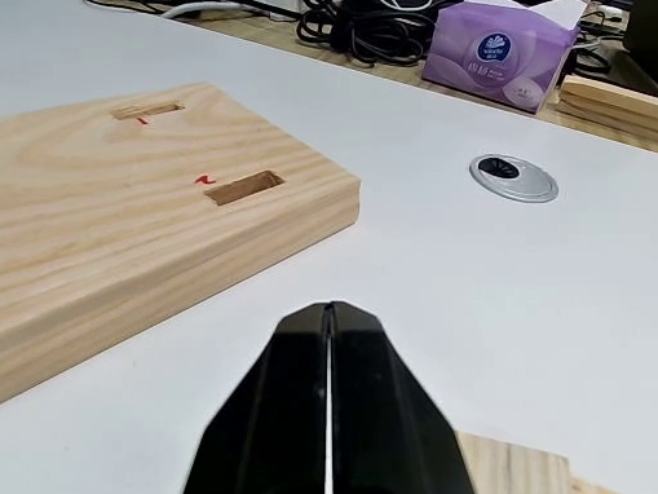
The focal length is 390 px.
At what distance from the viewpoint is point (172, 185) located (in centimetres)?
17.1

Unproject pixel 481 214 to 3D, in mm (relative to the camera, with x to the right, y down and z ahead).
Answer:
(88, -19, 230)

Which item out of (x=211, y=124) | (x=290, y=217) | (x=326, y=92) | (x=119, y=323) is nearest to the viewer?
(x=119, y=323)

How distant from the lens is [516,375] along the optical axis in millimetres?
145

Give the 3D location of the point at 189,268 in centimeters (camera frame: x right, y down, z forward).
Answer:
(-5.1, 0.8, 14.4)

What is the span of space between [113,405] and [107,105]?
16.6 centimetres

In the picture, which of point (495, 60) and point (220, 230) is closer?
point (220, 230)

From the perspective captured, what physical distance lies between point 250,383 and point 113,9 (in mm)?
512

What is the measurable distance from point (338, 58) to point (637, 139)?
304mm

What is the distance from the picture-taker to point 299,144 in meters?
0.214

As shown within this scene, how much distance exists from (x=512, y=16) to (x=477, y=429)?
39.1cm

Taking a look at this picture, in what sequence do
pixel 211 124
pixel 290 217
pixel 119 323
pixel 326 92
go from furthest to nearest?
pixel 326 92 → pixel 211 124 → pixel 290 217 → pixel 119 323

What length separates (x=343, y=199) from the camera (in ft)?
0.636

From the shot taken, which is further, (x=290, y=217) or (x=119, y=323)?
(x=290, y=217)

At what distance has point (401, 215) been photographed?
0.220 m

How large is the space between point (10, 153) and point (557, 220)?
0.279 metres

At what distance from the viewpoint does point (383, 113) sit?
0.323m

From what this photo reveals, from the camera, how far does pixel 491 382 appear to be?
0.141 meters

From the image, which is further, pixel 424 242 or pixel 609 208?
pixel 609 208

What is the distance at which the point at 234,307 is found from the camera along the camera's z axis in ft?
0.510

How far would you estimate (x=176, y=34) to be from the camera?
402 mm

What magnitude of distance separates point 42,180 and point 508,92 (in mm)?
390

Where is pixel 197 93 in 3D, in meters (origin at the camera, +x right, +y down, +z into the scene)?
(-0.078, -0.090, 0.244)
